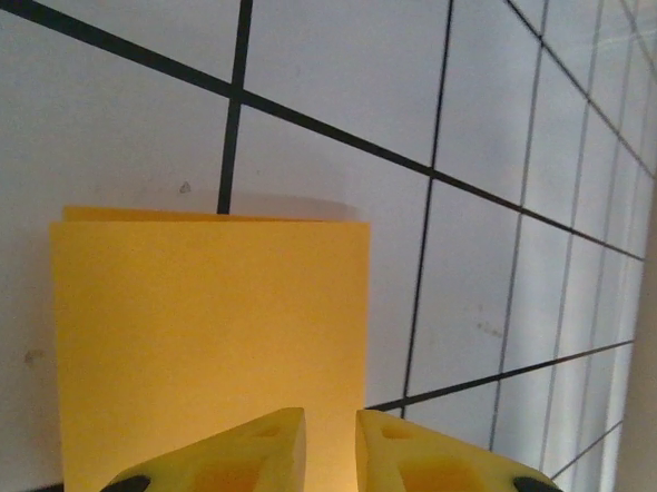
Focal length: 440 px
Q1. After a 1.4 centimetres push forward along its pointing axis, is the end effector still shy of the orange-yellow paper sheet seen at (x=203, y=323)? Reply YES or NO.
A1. YES

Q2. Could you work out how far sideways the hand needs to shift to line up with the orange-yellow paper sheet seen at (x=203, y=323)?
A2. 0.033 metres left

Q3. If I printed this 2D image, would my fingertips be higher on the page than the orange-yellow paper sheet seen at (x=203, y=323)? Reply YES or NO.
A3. NO

